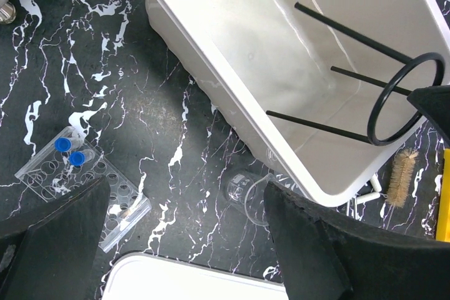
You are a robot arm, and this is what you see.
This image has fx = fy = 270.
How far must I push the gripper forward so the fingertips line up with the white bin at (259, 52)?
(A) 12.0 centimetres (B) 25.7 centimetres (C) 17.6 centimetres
B
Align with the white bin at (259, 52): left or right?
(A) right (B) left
A
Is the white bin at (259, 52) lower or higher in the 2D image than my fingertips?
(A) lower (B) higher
B
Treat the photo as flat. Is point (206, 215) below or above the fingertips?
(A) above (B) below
B
